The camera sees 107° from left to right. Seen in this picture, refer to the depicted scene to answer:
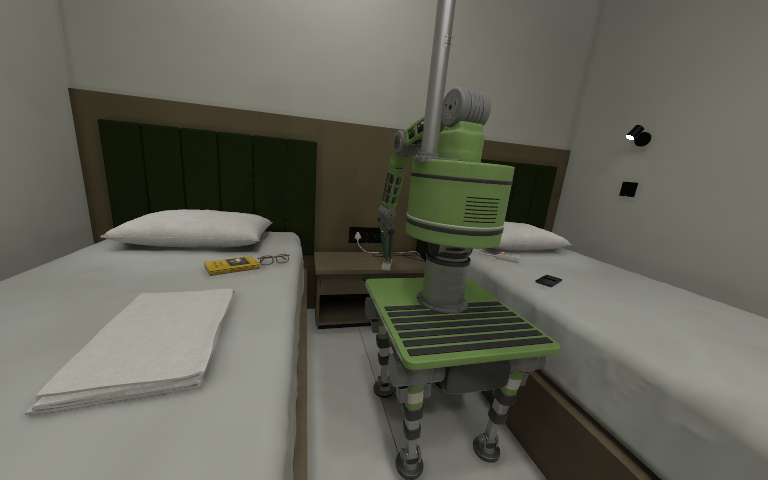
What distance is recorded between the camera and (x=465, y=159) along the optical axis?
0.950 metres

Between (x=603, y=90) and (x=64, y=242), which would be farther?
(x=603, y=90)

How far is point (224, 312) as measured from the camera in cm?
78.9

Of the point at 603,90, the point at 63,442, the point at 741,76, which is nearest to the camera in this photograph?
the point at 63,442

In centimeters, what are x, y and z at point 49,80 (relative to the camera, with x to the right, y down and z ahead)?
(-151.7, -72.3, 130.6)

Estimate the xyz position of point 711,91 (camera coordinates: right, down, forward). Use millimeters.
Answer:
(1657, -751, 1457)

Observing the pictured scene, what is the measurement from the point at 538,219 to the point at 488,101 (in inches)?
64.03

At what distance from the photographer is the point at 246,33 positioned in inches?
61.14

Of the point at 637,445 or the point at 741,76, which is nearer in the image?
the point at 637,445

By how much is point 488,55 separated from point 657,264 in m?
1.647

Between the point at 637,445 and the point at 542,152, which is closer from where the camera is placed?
the point at 637,445

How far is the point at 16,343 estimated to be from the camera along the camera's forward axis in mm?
641

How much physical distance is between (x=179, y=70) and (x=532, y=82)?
2.201m

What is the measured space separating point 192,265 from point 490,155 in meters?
1.918

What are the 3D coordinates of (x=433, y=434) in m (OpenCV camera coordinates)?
(0.196, 0.770, 1.140)

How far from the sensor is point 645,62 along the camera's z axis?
1745 mm

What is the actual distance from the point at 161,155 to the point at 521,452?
2183mm

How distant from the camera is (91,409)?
19.60 inches

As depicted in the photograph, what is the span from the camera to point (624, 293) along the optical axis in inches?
49.80

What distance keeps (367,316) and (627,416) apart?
868mm

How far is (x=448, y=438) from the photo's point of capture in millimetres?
1129

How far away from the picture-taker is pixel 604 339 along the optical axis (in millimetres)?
891

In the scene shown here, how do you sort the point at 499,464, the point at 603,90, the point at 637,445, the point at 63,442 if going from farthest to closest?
the point at 603,90 > the point at 499,464 > the point at 637,445 > the point at 63,442
